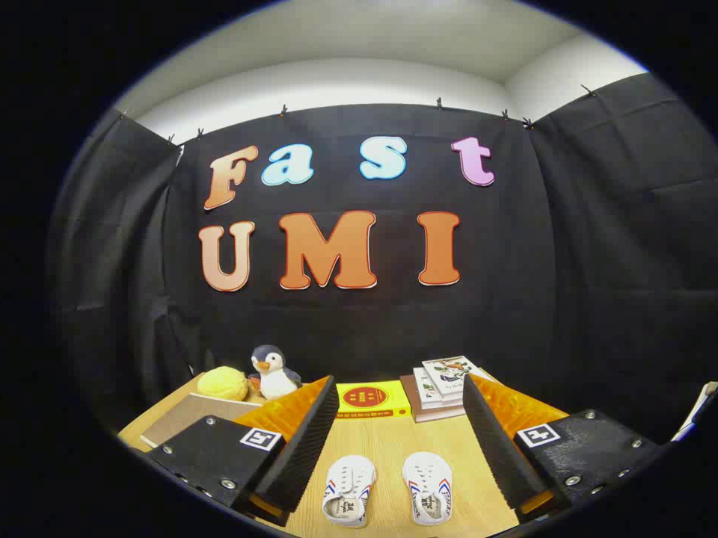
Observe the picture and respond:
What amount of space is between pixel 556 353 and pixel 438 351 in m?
0.57

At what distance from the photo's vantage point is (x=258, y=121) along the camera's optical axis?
3.246 feet

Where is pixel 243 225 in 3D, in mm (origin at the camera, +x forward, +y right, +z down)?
(963, -503, -216)

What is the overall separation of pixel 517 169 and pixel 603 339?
941mm

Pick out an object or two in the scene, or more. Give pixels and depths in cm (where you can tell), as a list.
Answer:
- brown notebook (185, 418)
- penguin plush (274, 371): 65.5 cm
- yellow soft toy (222, 382): 58.9 cm
- yellow book (370, 400): 61.3 cm

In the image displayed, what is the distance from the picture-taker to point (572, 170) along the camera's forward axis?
679mm

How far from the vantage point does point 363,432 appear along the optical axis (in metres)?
0.50

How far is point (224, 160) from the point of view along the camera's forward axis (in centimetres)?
99.4

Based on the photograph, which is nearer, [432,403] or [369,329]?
[432,403]

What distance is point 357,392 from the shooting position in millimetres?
662

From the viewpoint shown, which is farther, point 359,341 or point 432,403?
point 359,341

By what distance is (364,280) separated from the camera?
908mm

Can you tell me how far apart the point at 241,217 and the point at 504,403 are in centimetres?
111.0

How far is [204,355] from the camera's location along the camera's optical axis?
0.99 meters

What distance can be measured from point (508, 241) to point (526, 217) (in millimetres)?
158

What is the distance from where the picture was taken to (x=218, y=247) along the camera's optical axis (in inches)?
38.55

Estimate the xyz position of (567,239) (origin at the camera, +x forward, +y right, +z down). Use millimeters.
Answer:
(759, 869, -160)

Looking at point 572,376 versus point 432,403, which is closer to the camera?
point 432,403
